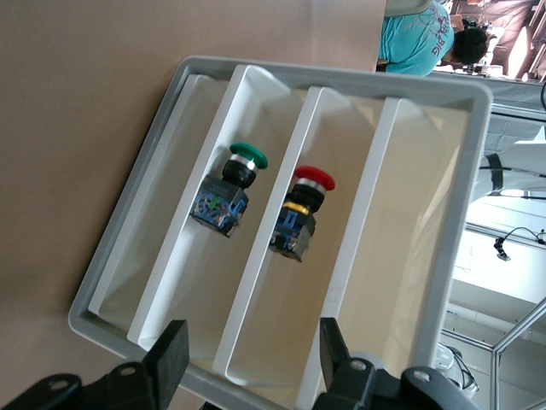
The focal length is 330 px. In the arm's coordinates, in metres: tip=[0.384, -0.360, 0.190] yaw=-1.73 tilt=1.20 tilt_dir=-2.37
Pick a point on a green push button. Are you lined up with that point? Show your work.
Green push button: at (235, 184)
Going straight down, the gripper lands at: (12, 225)
Gap right in the picture ≈ 0.121 m
Gap up in the picture ≈ -0.010 m (measured parallel to the ground, though from here the point appears above the landing spot)
Picture right, in the arm's axes = (cos(yaw), sin(yaw)) = (cos(-1.73), sin(-1.73)) = (-0.159, -0.987)
Picture up, in the arm's axes = (-sin(yaw), cos(yaw)) = (0.987, -0.159)
Move = gap right * picture right + gap up * picture up = 0.121 * (-0.159, -0.987) + (-0.010) * (0.987, -0.159) = (-0.029, -0.118) m
Target = tip + move = (0.384, -0.360) + (-0.029, -0.118) = (0.355, -0.478) m
Distance to move = sqrt((-0.029)^2 + (-0.118)^2) = 0.122 m
Lined up (within 0.02 m)? 0.122 >= 0.02, so no
